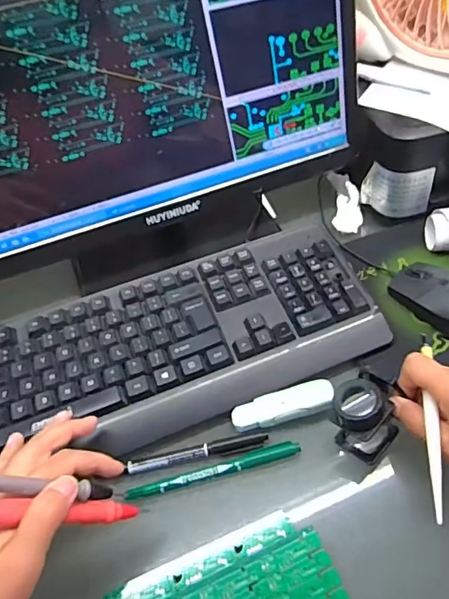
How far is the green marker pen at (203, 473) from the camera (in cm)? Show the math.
Edge pixels: (123, 499), (299, 444)
Physical span across the line of sight: about 14.5 cm
Apparent span = sqrt((299 - 123)^2 + (499 - 444)^2) = 184 px
Focal length: about 500 px
Depth = focal length * physical span / apparent span = 500 * 14.5 / 184 = 39.4 cm
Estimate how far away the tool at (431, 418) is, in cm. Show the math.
Edge pixels: (425, 335), (440, 525)
Physical span across the line of sight: about 13.6 cm
Apparent span = sqrt((440 - 425)^2 + (525 - 335)^2) = 191 px
Depth = focal length * physical span / apparent span = 500 * 13.6 / 191 = 35.6 cm
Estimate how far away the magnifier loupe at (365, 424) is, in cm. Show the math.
Edge pixels: (366, 373), (366, 463)
Physical span across the line of sight: about 7.2 cm
Apparent span = 463 - 373 = 90 px
Depth = focal length * physical span / apparent span = 500 * 7.2 / 90 = 40.0 cm
